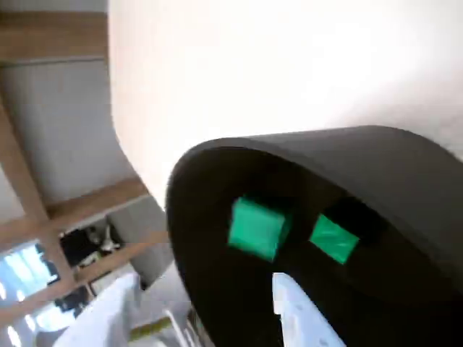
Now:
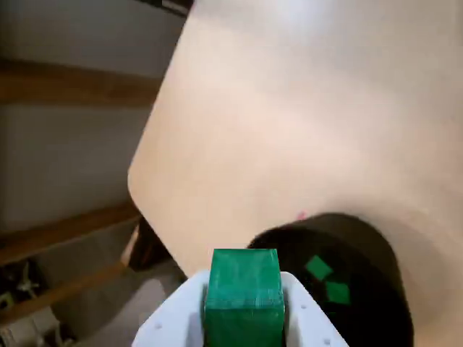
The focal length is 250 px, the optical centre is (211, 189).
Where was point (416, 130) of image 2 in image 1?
out of view
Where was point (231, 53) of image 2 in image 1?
out of view
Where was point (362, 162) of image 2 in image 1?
out of view
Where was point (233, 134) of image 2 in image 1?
[224, 12]
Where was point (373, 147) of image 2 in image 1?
out of view
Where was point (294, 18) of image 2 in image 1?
out of view
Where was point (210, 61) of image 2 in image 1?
out of view
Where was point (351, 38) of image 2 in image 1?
out of view
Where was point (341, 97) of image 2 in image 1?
out of view
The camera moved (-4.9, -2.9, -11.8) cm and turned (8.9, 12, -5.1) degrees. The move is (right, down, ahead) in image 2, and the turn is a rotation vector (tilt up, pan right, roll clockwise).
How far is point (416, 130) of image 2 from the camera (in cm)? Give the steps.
In image 1: out of view, so can't triangulate
Depth by eye ~ 21.1 cm
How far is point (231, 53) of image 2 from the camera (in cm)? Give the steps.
In image 1: out of view, so can't triangulate
Depth by eye ~ 30.1 cm
